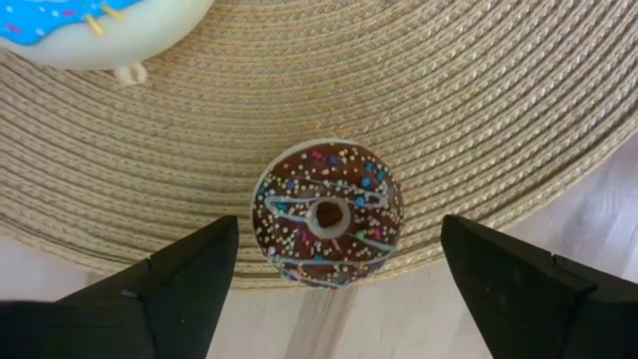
<question>To pick up the chocolate-iced sprinkled toy donut located at x=326, y=198, how wide is it across?</question>
<answer>around 4.5 cm</answer>
<question>Distance of the chocolate-iced sprinkled toy donut located at x=326, y=198 from the lens?</question>
<answer>around 9.7 cm</answer>
